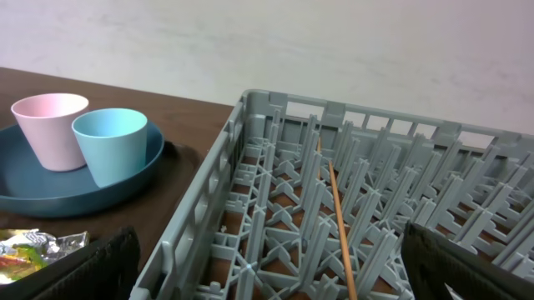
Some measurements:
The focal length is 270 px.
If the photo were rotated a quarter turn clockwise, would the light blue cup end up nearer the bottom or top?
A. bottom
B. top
B.
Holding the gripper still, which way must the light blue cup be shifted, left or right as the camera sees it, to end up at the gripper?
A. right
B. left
A.
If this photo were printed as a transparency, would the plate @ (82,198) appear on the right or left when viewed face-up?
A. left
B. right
A.
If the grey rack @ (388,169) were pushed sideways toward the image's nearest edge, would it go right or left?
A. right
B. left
A.
